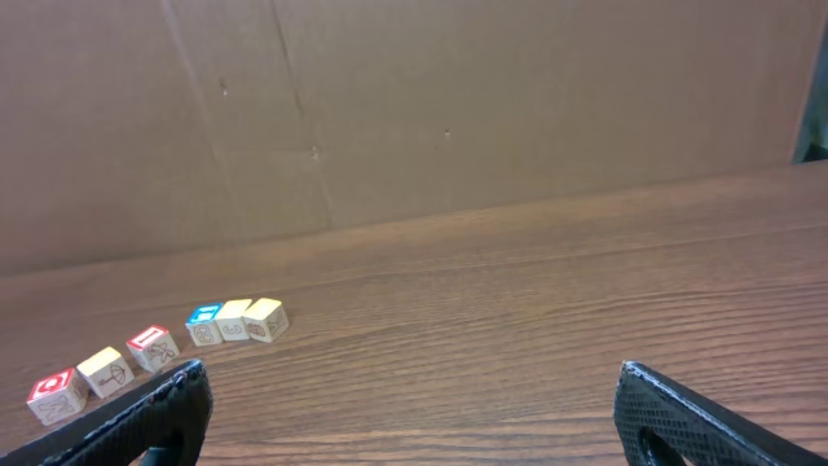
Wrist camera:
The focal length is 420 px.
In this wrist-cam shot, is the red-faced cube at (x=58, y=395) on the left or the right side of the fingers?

left

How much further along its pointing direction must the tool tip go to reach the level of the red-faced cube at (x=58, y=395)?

19.9cm

